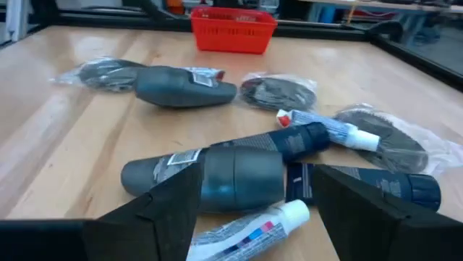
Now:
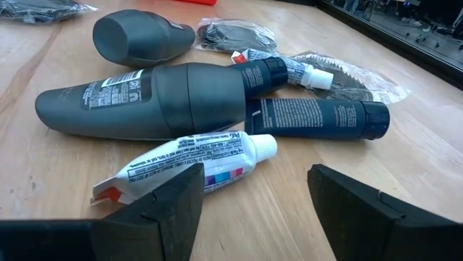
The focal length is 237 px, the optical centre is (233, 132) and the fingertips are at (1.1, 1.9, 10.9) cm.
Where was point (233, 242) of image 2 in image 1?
out of view
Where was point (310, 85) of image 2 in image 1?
[354, 146]
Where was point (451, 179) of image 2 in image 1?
out of view
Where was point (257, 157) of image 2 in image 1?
[290, 224]
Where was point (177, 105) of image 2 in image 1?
[224, 185]
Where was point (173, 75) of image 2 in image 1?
[223, 159]
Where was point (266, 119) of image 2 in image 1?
[306, 188]
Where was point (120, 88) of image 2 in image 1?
[181, 167]
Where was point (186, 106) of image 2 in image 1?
[231, 187]
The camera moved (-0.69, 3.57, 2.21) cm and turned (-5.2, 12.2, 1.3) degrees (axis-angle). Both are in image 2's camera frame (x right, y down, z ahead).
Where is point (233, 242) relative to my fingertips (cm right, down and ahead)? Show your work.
Same point in image 1: out of view, so can't triangulate
Estimated depth ~ 11.3 cm
Right of the camera = (x - centre x) * depth / focal length = (233 - 233) * 11.3 / 237 = 0.0 cm
Down from the camera = (y - centre y) * depth / focal length = (242 - 132) * 11.3 / 237 = 5.2 cm
From the fingertips = (right, down, depth) - fingertips = (0.0, 5.2, 11.3) - (1.1, 1.9, 10.9) = (-1.1, 3.3, 0.4) cm
Would the fingertips close on that exact spot? no
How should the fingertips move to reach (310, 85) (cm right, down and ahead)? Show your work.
Same point in image 1: (354, 146)
Lens distortion: small
Corrected for the turn = (354, 146) rotated by (5.2, -12.2, -1.3) degrees = (296, 122)
Disparity in y = 122 - 85 = 37 px
Pixels from centre = 122 - 132 = -10 px
Depth = (focal length * move down - pixels from centre * move ahead) / disparity = (237 * 3.57 - (-10) * 2.21) / 37 = (846.09 - (-22.1)) / 37 = 868.19 / 37 = 23.5 cm
Right of the camera = (x - centre x) * depth / focal length = (310 - 233) * 23.5 / 237 = 7.6 cm
Down from the camera = (y - centre y) * depth / focal length = (85 - 132) * 23.5 / 237 = -4.7 cm
From the fingertips = (right, down, depth) - fingertips = (7.6, -4.7, 23.5) - (1.1, 1.9, 10.9) = (6.5, -6.6, 12.6) cm
Would the fingertips close on that exact spot? no
